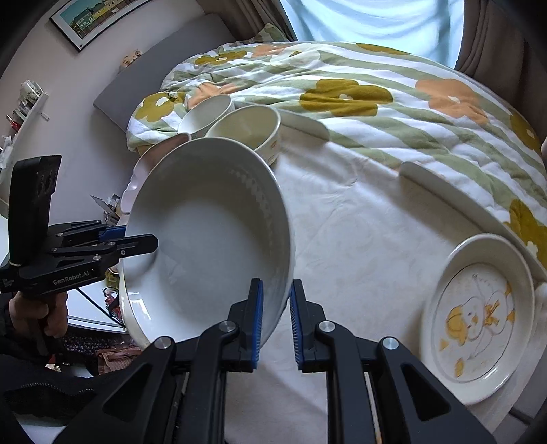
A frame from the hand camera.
<question>distance camera the spot at (425,334)
Give it in m. Round it.</question>
<answer>Approximately 0.15 m.</answer>
<question>Report the depth difference of the spot at (205,166) with respect to the spot at (246,318). Give it in m. Round it.</question>
<answer>Approximately 0.08 m.</answer>
<question>I want to know how far the spot at (409,154) is from the camera. Give it in m. Round it.</question>
<answer>Approximately 0.42 m.</answer>
<question>The spot at (267,94) — depth? Give it in m. Round it.</question>
<answer>Approximately 0.68 m.</answer>
<question>Work out how far the spot at (419,351) is from the camera's viewpoint. Give it in m. Round it.</question>
<answer>Approximately 0.14 m.</answer>
